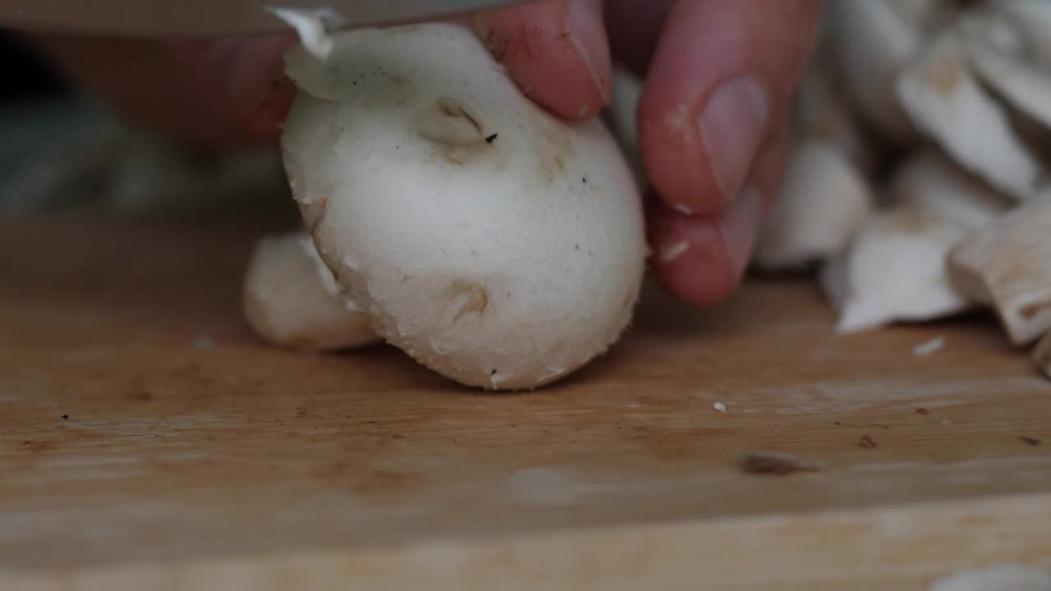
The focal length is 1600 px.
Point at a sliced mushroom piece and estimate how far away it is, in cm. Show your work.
Position in the image: (894, 272)
Endpoints: (833, 306), (966, 231)
Apparent size = √((966 - 833)² + (306 - 231)²) = 153 px
True size ≈ 2.0 cm
Depth = focal length × true size / apparent size = 1600 × 2.0 / 153 = 20.9 cm
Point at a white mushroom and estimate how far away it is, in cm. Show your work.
Position in the image: (462, 208)
Endpoints: (296, 49), (604, 349)
Apparent size = √((604 - 296)² + (349 - 49)²) = 430 px
True size ≈ 4.5 cm
Depth = focal length × true size / apparent size = 1600 × 4.5 / 430 = 16.7 cm
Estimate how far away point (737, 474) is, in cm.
15.7
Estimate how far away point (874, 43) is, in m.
0.23
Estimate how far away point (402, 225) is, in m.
0.16
